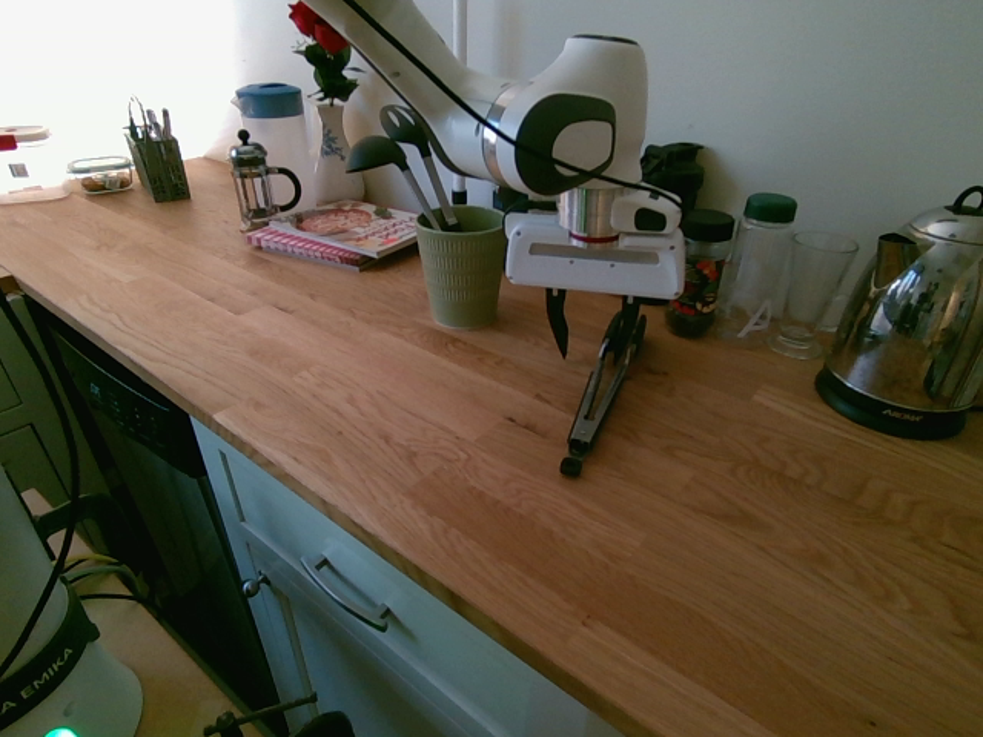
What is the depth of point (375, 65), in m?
0.520
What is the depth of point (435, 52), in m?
0.542
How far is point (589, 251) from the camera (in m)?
0.655
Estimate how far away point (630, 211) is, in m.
0.598
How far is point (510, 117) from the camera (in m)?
0.511
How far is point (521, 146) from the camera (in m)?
0.508
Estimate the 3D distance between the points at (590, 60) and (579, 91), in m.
0.032
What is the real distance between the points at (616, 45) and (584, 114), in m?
0.078
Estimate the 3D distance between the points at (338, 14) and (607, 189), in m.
0.292
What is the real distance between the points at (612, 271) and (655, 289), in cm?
5.0
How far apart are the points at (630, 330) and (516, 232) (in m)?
0.171
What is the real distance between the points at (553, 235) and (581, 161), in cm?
13.0
